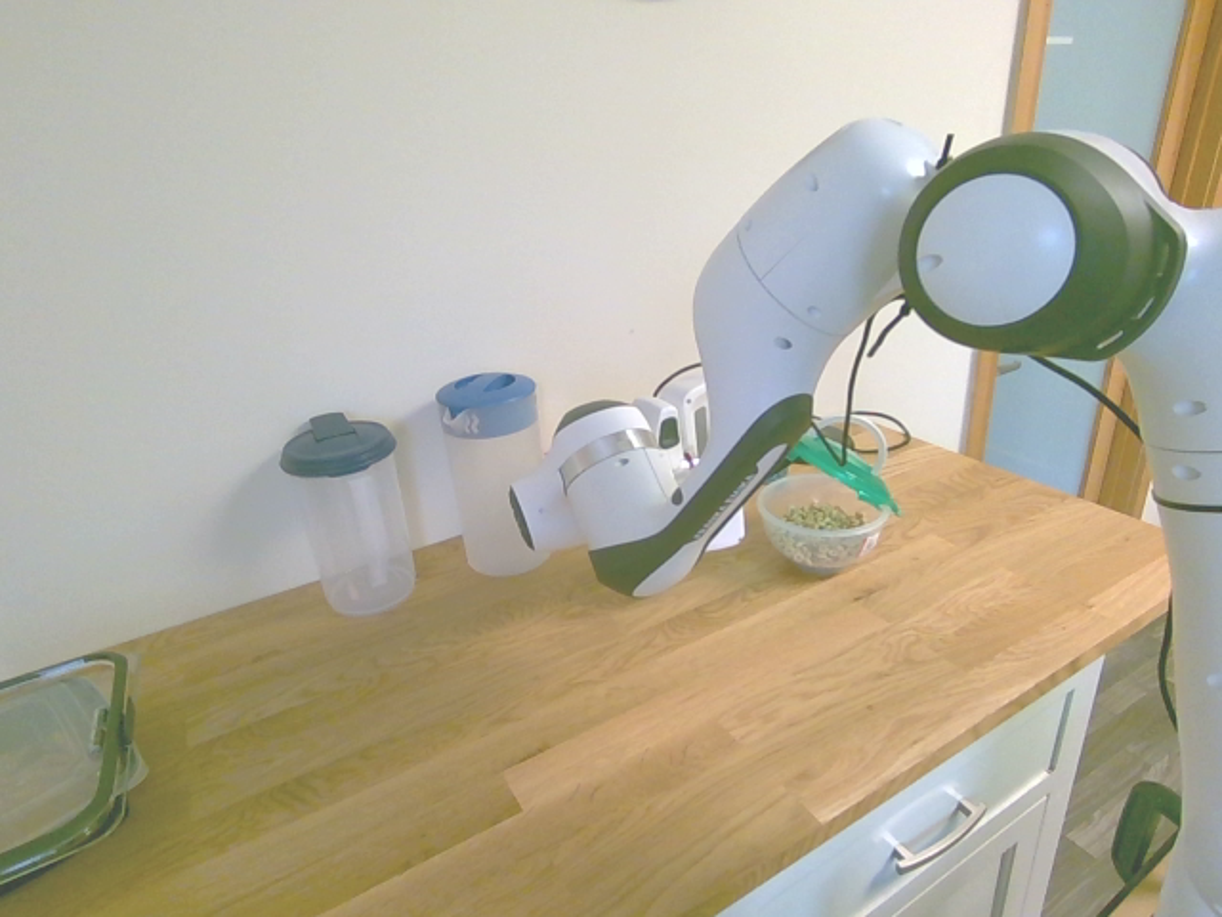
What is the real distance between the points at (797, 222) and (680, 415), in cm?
33.9
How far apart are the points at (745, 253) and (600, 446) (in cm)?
23.5
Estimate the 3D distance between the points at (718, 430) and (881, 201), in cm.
19.0
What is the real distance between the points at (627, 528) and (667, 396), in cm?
20.8
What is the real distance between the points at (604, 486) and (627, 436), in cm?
5.0
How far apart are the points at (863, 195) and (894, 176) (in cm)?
1.9
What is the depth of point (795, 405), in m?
0.53
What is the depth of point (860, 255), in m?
0.44
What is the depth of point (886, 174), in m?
0.42
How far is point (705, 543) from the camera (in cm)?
63.4
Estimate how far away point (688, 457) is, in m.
0.80
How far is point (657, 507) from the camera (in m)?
0.64
